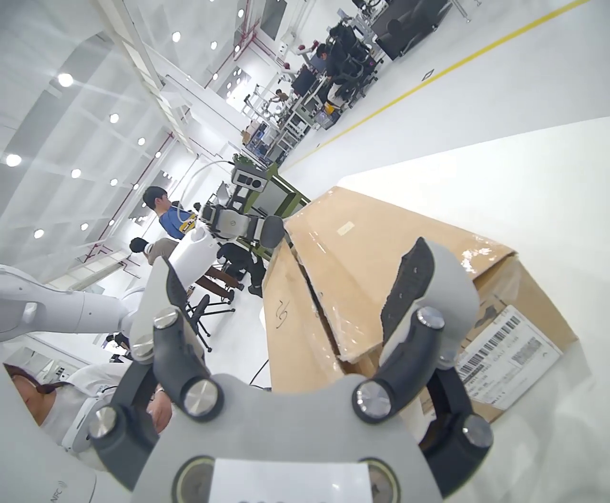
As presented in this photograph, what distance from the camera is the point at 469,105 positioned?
1469mm

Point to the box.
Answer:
[381, 267]

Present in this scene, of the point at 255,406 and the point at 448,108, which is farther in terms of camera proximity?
the point at 448,108

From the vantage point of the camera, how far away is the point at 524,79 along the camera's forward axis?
116.3 centimetres

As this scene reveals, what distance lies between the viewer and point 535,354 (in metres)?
0.17

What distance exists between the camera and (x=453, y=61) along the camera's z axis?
1960mm

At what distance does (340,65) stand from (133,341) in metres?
4.74

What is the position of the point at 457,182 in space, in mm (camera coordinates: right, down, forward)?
(288, -110, 394)

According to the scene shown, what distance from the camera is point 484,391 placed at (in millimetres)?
178

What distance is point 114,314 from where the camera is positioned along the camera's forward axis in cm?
50.3

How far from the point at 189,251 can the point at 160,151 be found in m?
6.88

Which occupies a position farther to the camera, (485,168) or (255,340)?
(255,340)

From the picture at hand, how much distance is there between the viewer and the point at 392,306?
9.2cm

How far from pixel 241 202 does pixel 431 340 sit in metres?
0.43

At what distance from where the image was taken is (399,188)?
1.767 feet

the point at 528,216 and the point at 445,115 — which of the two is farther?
the point at 445,115

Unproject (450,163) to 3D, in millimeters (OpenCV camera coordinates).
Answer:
(300, -157, 429)

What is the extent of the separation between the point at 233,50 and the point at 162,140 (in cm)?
293.1
